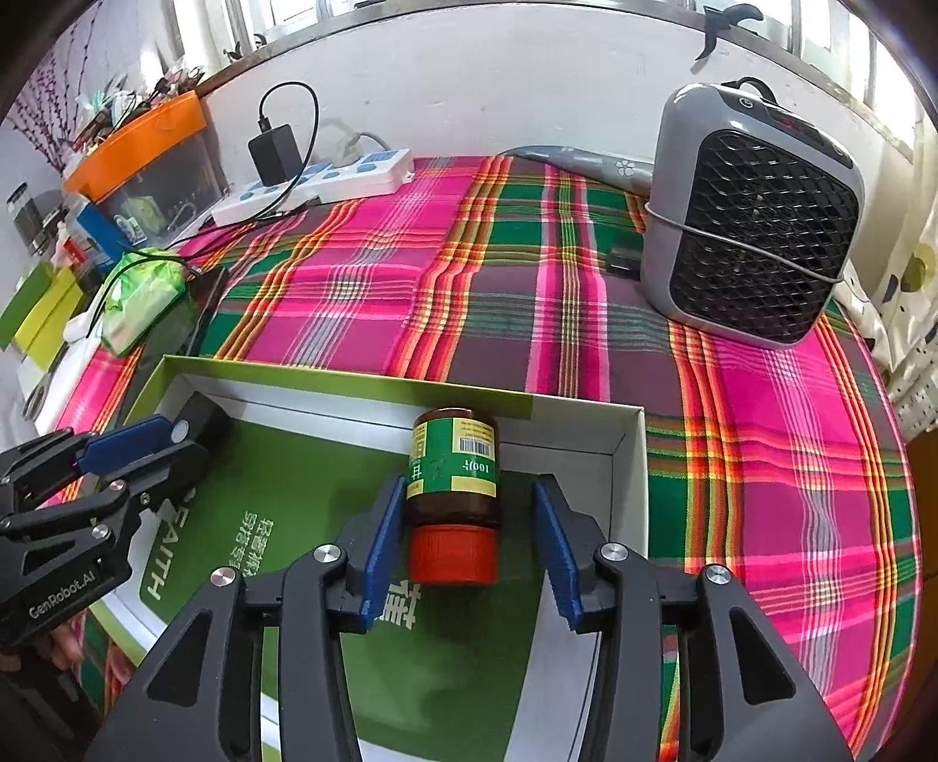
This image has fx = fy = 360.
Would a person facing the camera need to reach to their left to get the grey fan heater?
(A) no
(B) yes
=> (B) yes
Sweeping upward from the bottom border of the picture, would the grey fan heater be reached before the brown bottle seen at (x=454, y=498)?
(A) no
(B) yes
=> (A) no
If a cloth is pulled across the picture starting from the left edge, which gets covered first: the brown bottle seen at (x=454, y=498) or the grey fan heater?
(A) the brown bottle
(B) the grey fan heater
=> (A) the brown bottle
